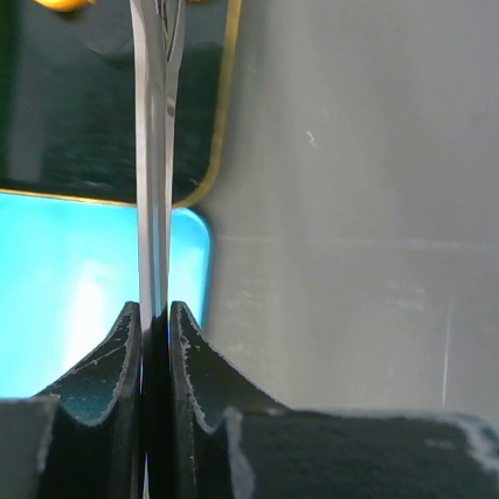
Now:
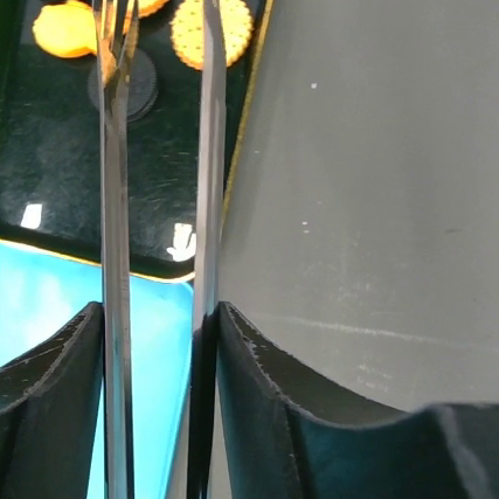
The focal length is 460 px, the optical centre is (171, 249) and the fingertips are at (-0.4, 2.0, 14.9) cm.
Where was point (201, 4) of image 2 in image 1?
out of view
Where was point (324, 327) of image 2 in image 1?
[344, 244]
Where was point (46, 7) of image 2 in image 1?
out of view
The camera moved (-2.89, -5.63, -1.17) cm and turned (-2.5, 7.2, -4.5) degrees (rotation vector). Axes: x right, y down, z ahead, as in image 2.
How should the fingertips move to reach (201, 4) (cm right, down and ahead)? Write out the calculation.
Same point in image 1: out of view, so can't triangulate
Depth by eye: about 27.3 cm
Right of the camera: about 1.8 cm
Down from the camera: about -14.7 cm
From the fingertips = (right, down, depth) - fingertips = (1.8, -14.7, 27.3) - (-0.4, 2.0, 14.9) = (2.2, -16.7, 12.4) cm
Would the fingertips close on that exact spot? no
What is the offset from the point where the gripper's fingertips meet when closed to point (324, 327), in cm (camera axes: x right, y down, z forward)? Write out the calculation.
Same point in image 1: (344, 244)
Lens distortion: small
With the camera's turn undone = (344, 244) rotated by (2.5, -7.2, 4.5) degrees = (281, 235)
Disparity in y = 235 - 327 = -92 px
Pixels from centre = 235 - 249 = -14 px
Depth = (focal length * move down - pixels from centre * move ahead) / disparity = (460 * (-5.63) - (-14) * (-1.17)) / (-92) = (-2589.8 - 16.38) / (-92) = -2606.18 / (-92) = 28.3 cm
Right of the camera = (x - centre x) * depth / focal length = (324 - 171) * 28.3 / 460 = 9.4 cm
Down from the camera = (y - centre y) * depth / focal length = (327 - 249) * 28.3 / 460 = 4.8 cm
From the fingertips = (right, down, depth) - fingertips = (9.4, 4.8, 28.3) - (-0.4, 2.0, 14.9) = (9.8, 2.8, 13.4) cm
Would the fingertips close on that exact spot? no
